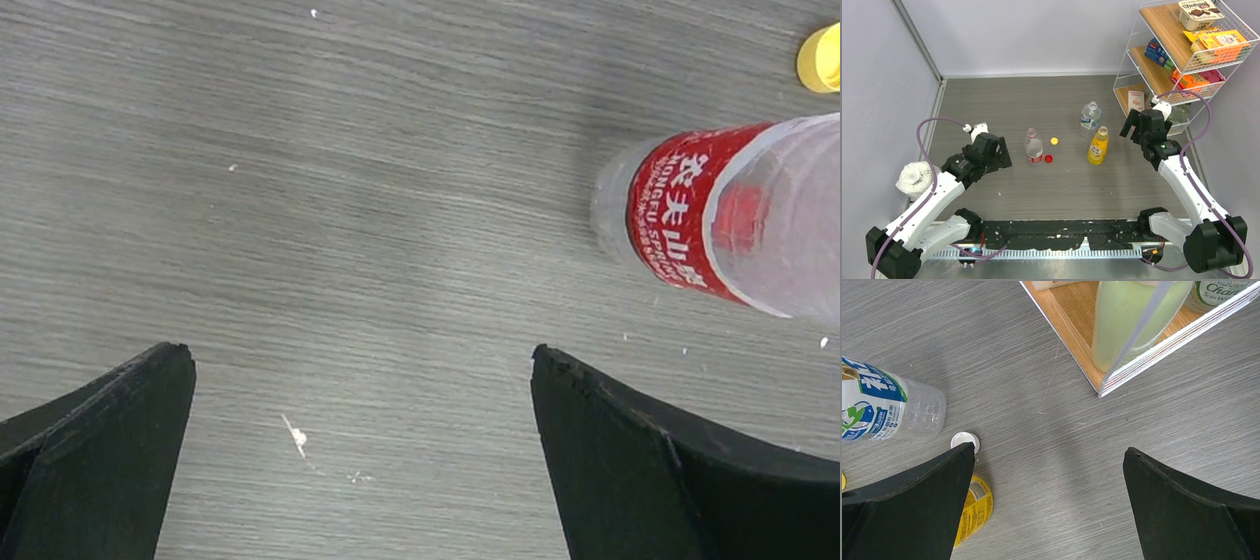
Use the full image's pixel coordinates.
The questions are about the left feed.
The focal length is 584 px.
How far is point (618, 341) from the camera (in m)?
0.287
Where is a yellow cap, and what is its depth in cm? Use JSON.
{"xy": [826, 57], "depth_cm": 26.7}
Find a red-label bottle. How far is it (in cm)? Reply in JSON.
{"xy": [744, 215], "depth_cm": 17.1}
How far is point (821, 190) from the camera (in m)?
0.148
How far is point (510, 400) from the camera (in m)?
0.285
